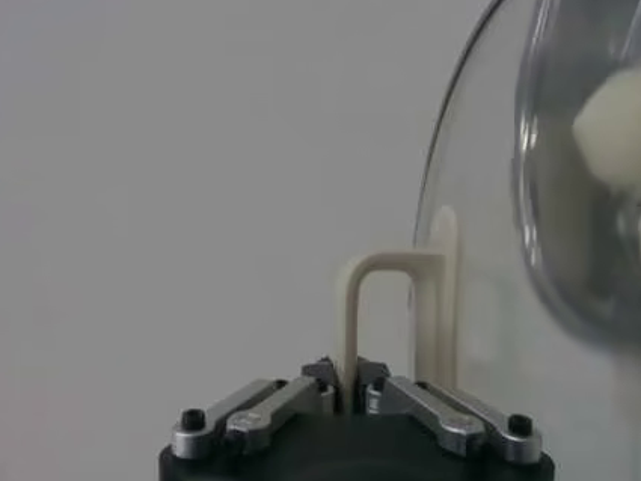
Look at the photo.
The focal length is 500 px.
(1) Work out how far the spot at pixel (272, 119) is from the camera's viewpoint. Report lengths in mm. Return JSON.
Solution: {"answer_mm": 565}
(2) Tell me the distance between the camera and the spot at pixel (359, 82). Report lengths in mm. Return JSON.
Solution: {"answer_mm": 564}
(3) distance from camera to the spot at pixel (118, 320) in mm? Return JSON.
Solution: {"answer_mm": 552}
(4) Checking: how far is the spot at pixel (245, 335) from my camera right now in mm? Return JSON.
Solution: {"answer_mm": 542}
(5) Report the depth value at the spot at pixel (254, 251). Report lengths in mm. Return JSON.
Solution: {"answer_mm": 551}
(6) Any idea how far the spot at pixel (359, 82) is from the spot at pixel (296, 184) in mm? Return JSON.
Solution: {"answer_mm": 137}
